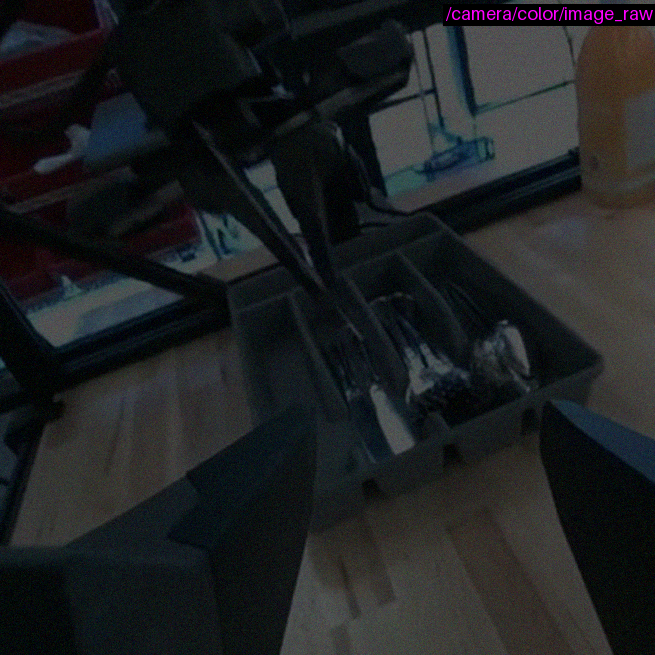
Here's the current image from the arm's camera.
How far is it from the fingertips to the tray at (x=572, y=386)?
Approximately 303 mm.
